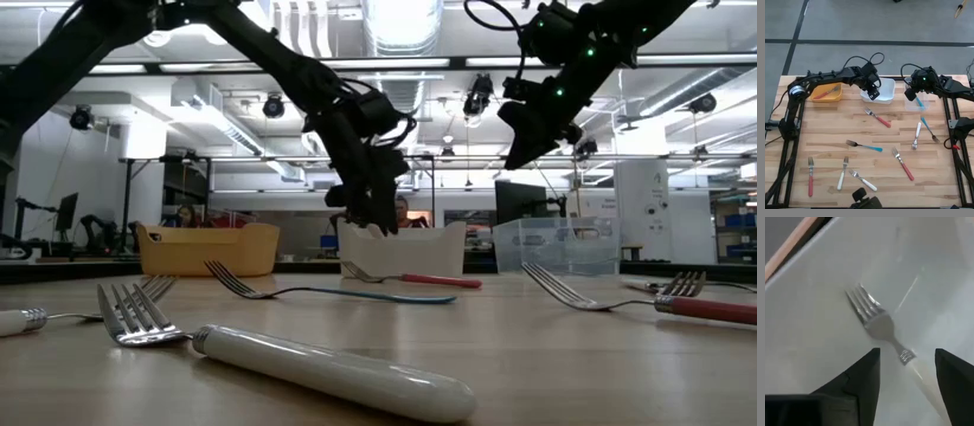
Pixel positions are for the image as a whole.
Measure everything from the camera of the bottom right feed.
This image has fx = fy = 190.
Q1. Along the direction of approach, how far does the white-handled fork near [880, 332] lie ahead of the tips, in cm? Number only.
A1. 5.8

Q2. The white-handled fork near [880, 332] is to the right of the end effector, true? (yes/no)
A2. no

